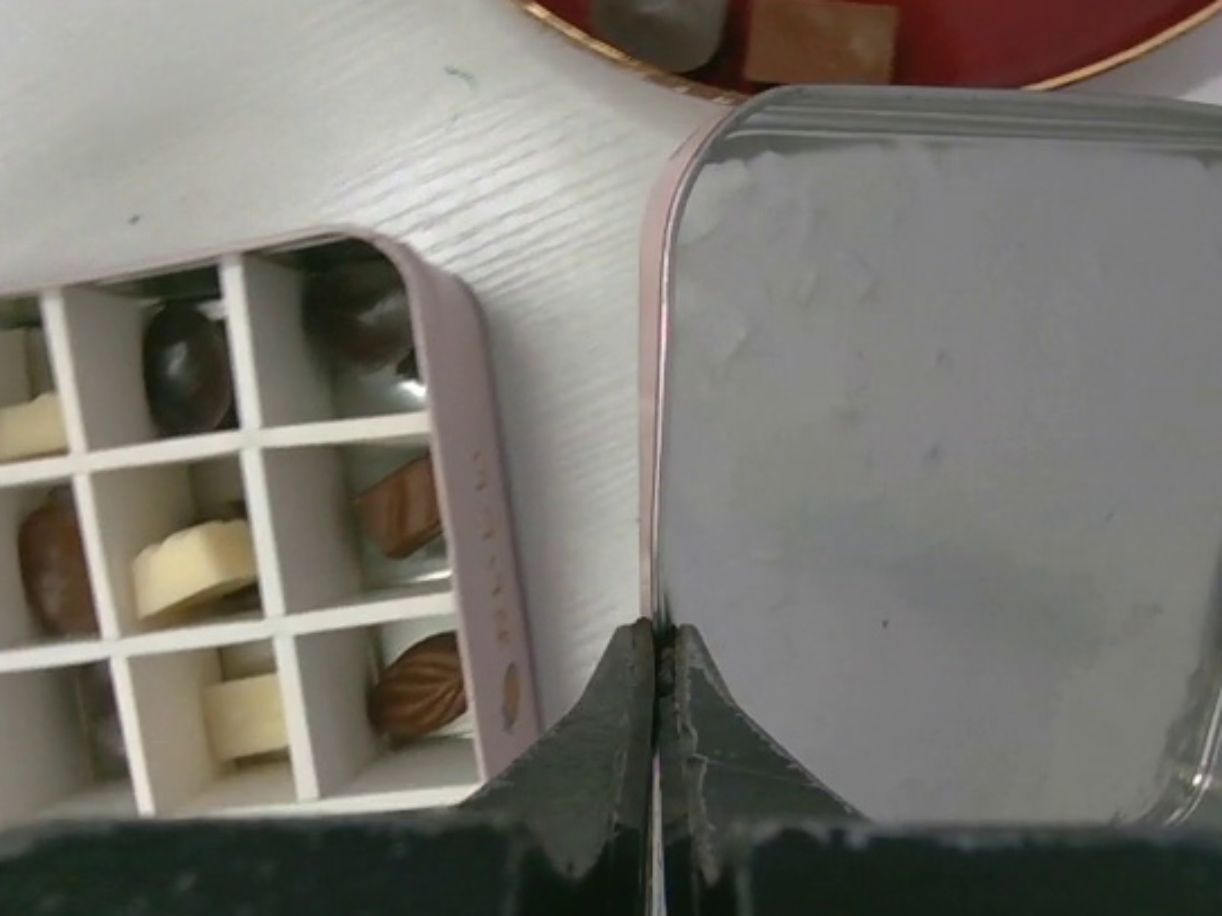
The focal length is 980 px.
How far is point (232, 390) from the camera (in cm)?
25.5
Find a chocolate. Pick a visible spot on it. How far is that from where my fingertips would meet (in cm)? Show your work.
Where the fingertips would meet: pixel (657, 644), depth ≈ 15.0 cm
Chocolate: pixel (417, 701), depth ≈ 26.2 cm
Forward = object depth − fingertip depth = 26.2 − 15.0 = 11.2 cm
Right of the fingertips ≈ -6.6 cm
Down from the fingertips ≈ 2.8 cm
Distance = √(forward² + right² + down²) = √(11.2² + (-6.6)² + 2.8²) = 13.3 cm
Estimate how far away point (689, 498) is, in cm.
14.1
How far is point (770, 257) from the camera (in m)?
0.135
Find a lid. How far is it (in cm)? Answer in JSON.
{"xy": [1020, 295], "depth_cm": 16.6}
